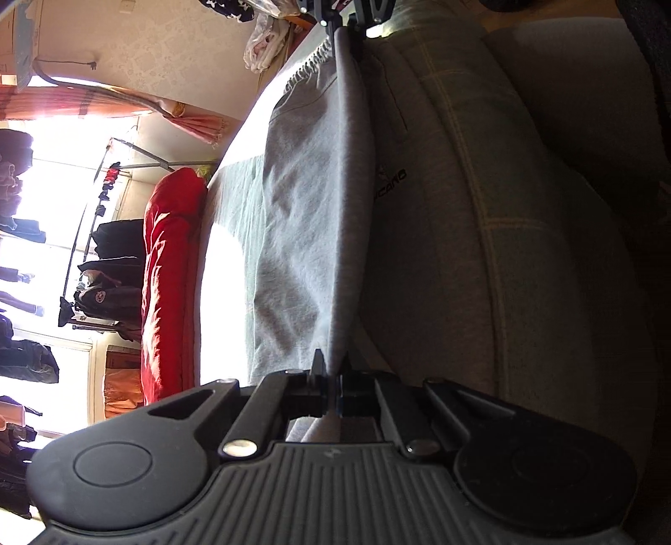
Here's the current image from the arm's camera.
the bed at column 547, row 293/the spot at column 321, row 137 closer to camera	bed at column 547, row 293
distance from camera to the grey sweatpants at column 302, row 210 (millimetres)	265
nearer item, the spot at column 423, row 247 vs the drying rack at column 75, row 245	spot at column 423, row 247
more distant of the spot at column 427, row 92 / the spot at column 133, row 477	spot at column 427, row 92
